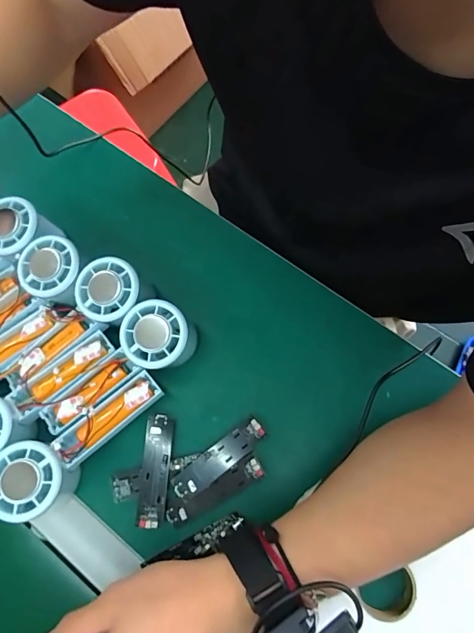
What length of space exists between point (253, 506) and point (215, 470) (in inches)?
1.75

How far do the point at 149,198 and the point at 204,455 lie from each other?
0.891 ft

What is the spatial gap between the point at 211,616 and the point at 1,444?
0.204 m

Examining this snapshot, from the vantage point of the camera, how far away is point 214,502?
0.349 m

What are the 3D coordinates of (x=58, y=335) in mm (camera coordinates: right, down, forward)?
(-165, 18, 364)

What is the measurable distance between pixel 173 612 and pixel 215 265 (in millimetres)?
288

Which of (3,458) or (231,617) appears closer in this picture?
(231,617)

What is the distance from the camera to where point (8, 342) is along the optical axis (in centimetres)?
36.5

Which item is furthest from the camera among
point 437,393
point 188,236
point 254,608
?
point 188,236

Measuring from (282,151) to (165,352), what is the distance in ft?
0.603

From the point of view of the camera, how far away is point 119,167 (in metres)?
0.441

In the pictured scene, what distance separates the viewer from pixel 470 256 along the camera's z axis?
252 millimetres

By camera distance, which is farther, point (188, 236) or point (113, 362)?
point (188, 236)

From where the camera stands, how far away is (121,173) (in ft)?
1.442

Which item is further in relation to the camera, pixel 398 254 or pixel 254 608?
pixel 398 254

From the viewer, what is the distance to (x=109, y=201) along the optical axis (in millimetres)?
436

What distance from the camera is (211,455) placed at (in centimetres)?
35.5

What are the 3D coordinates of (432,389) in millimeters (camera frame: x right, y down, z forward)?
(166, 62, 335)

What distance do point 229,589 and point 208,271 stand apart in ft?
0.890

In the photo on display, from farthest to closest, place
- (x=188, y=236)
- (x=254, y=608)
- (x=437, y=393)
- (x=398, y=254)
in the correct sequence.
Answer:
(x=188, y=236) → (x=437, y=393) → (x=398, y=254) → (x=254, y=608)

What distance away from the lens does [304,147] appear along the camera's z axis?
28.5cm

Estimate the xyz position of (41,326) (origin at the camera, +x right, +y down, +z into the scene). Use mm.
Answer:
(-182, 10, 367)

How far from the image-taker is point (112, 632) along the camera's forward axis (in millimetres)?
251
